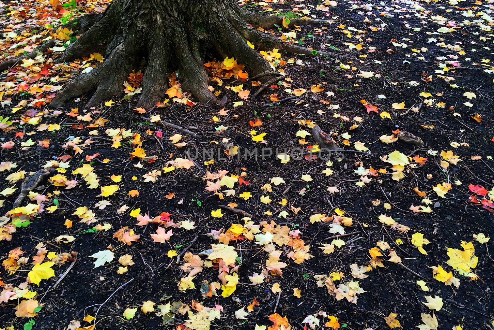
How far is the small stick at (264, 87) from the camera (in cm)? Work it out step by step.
Edges: (251, 97), (282, 76)
True span ≈ 47.8 cm
Span in pixels = √((282 - 251)² + (97 - 76)²) = 37 px
Focal length ≈ 330 px
Depth = focal length × true span / span in pixels = 330 × 47.8 / 37 = 426.3 cm
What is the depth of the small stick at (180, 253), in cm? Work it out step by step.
Edges: (197, 234), (167, 268)
True span ≈ 36.0 cm
Span in pixels = √((197 - 167)² + (268 - 234)²) = 45 px
Depth = focal length × true span / span in pixels = 330 × 36.0 / 45 = 264.0 cm
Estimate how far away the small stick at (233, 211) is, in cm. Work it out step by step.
Edges: (217, 205), (253, 216)
True span ≈ 32.7 cm
Span in pixels = √((253 - 217)² + (216 - 205)²) = 38 px
Depth = focal length × true span / span in pixels = 330 × 32.7 / 38 = 284.0 cm
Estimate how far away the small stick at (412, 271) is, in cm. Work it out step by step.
Edges: (398, 263), (424, 279)
True span ≈ 23.9 cm
Span in pixels = √((424 - 398)² + (279 - 263)²) = 31 px
Depth = focal length × true span / span in pixels = 330 × 23.9 / 31 = 254.4 cm
